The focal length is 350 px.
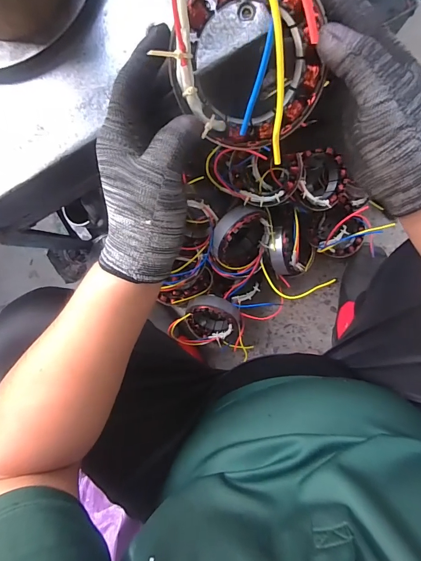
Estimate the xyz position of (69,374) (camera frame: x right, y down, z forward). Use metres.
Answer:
(-0.120, 0.080, 0.294)

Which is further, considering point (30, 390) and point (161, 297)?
point (161, 297)

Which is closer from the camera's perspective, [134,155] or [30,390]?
[134,155]

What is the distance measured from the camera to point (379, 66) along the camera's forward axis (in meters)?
0.219

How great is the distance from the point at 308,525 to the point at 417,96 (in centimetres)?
30.3

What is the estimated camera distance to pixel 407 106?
8.70 inches

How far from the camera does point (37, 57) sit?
0.379m

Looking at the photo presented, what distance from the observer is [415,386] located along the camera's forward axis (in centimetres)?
40.9

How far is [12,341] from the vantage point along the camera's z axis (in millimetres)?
387

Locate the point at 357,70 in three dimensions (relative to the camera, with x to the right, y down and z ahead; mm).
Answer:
(95, -136, 225)

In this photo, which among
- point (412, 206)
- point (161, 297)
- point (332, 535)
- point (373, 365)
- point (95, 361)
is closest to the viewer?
point (332, 535)

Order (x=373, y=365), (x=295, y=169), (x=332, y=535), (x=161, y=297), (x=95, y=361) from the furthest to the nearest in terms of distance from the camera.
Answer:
(x=161, y=297), (x=295, y=169), (x=373, y=365), (x=95, y=361), (x=332, y=535)

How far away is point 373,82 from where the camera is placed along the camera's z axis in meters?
0.222

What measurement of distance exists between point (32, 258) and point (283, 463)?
0.756 meters

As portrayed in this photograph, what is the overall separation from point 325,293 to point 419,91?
65.1cm

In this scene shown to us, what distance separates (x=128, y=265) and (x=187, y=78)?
0.145 m

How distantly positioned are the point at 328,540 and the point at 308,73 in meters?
0.333

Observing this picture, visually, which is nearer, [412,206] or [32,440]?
[412,206]

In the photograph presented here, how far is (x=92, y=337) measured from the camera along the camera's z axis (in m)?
0.288

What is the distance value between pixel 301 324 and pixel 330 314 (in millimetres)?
73

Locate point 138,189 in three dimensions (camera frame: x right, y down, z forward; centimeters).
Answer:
(-4.9, -6.2, 23.7)

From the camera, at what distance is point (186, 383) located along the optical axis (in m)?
0.469

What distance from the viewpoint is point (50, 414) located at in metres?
0.297
